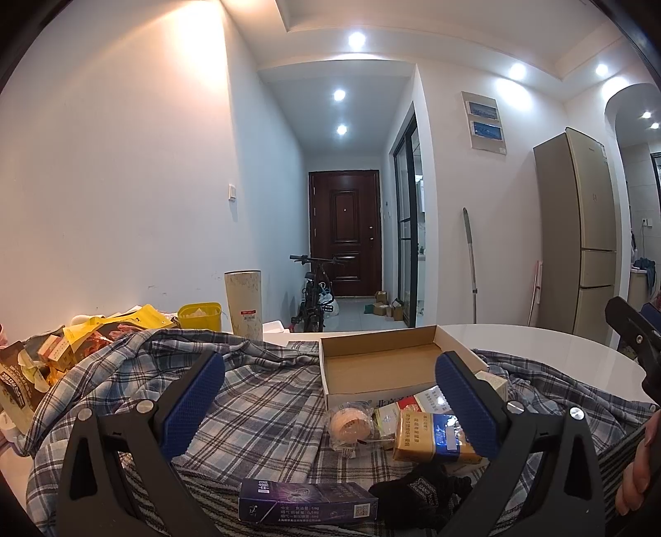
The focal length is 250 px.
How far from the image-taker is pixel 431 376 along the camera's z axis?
0.36 meters

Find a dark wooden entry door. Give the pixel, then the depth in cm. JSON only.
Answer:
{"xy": [344, 234], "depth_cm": 423.5}

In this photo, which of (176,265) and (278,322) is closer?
(176,265)

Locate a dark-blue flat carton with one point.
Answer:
(307,502)

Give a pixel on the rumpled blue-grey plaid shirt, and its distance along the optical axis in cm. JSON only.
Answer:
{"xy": [256, 396], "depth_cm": 33.4}

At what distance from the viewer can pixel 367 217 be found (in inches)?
163.90

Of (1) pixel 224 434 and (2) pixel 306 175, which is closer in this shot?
(1) pixel 224 434

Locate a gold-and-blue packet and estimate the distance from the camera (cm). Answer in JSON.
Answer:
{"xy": [430, 438], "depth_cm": 18.1}

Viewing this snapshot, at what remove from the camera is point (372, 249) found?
423.1cm

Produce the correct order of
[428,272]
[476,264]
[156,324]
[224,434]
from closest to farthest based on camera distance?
[224,434]
[156,324]
[476,264]
[428,272]

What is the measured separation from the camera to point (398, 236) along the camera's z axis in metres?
3.24

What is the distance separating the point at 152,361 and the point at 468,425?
407 millimetres

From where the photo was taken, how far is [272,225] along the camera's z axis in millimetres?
2180

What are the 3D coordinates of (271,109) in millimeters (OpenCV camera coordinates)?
(-547, -1570, 1927)

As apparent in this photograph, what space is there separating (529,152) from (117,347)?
95.89 inches

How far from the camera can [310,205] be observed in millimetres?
4197

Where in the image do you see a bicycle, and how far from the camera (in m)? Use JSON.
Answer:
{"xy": [313, 295], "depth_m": 2.597}

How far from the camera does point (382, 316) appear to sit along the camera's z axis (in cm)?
323.9

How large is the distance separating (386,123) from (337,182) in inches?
62.94

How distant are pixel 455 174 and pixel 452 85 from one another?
0.78 metres

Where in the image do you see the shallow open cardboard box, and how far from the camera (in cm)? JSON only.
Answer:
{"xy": [383, 367], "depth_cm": 41.1}

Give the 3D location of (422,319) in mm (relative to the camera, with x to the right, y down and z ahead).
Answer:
(1025, 459, 2689)

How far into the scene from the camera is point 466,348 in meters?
0.36
